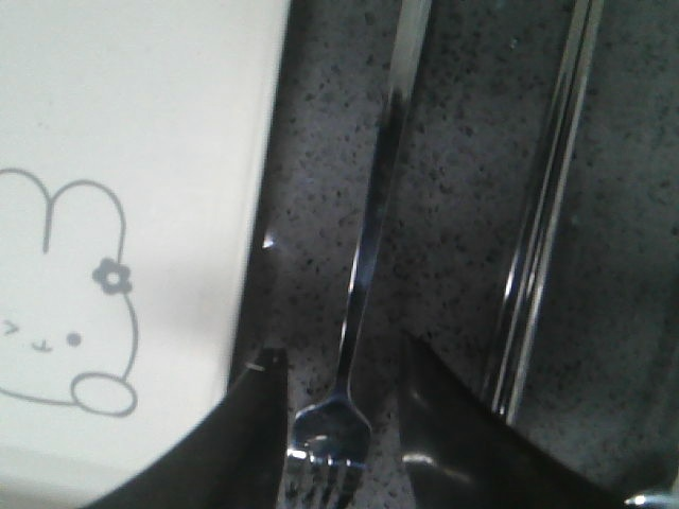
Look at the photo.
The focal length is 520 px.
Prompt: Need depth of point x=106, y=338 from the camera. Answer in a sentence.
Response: The z-distance from the camera to point x=106, y=338 is 16.6cm.

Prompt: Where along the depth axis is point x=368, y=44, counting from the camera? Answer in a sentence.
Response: Point x=368, y=44 has a depth from the camera of 15.3cm.

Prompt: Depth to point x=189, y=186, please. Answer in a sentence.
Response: Point x=189, y=186 has a depth from the camera of 15.8cm.

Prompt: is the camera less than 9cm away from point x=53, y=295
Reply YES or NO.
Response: NO

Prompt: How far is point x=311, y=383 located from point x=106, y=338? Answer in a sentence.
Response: Going straight from point x=311, y=383 to point x=106, y=338 covers 6.6cm.

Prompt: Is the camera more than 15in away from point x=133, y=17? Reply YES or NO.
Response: NO

